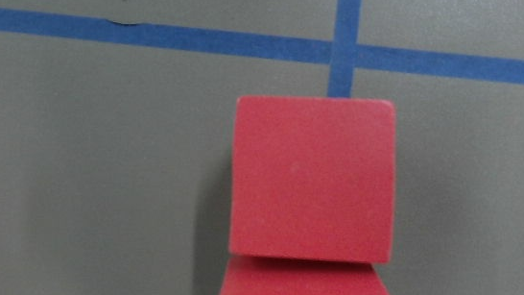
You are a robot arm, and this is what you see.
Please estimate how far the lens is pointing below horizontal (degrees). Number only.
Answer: 83
